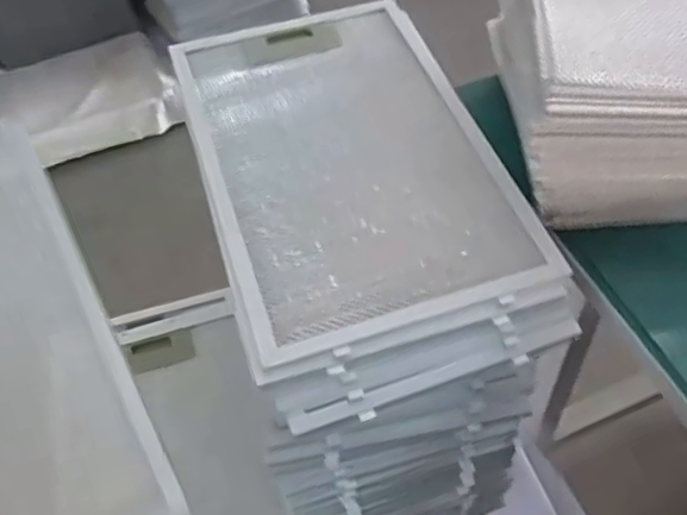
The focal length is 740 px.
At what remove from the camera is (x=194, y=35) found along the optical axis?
5.969ft

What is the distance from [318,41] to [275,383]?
0.342m

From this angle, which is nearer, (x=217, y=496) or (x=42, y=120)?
(x=217, y=496)

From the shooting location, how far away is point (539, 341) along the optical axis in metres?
0.495

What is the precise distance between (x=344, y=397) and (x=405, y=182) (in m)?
0.161

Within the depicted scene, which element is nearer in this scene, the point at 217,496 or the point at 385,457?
the point at 385,457

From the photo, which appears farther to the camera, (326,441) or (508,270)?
(326,441)

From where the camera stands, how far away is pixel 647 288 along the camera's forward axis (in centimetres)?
64.6

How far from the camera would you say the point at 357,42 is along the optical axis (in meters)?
0.649

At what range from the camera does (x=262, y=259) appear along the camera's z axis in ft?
1.606

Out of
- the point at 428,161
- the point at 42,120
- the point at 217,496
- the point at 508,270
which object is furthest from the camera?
the point at 42,120

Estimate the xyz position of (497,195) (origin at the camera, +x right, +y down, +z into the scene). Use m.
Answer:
(0.109, -0.044, 0.516)

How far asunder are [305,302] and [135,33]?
1.768 m

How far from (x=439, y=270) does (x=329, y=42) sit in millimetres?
275

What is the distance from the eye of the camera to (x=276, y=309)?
46.1 cm

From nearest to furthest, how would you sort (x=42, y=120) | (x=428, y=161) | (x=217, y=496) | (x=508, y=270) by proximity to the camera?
(x=508, y=270) → (x=428, y=161) → (x=217, y=496) → (x=42, y=120)

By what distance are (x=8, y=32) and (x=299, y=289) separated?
165.3 cm

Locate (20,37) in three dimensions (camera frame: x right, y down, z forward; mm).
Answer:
(-790, -540, 1835)

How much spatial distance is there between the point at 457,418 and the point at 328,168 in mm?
214

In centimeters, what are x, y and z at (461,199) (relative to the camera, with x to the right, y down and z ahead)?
(8.4, -4.1, 51.7)

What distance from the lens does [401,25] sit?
0.661 m

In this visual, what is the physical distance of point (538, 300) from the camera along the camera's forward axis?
18.53 inches

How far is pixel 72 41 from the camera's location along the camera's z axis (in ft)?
6.315
